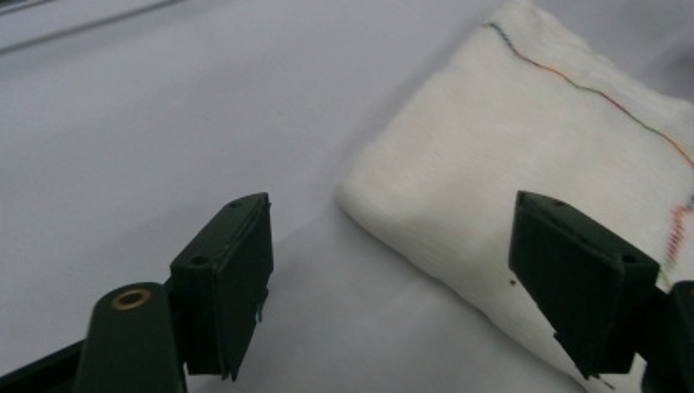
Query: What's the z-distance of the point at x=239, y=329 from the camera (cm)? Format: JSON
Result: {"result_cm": 7.5}
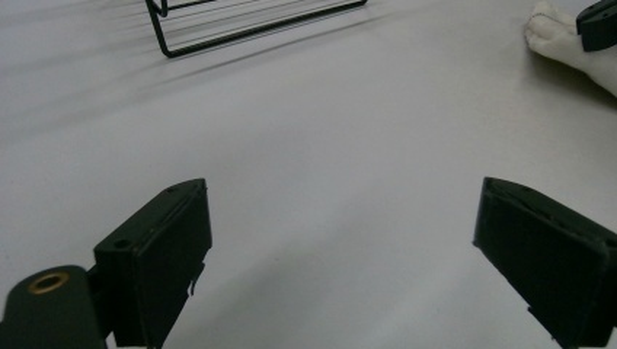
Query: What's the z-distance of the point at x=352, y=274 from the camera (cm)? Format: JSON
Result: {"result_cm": 14.0}
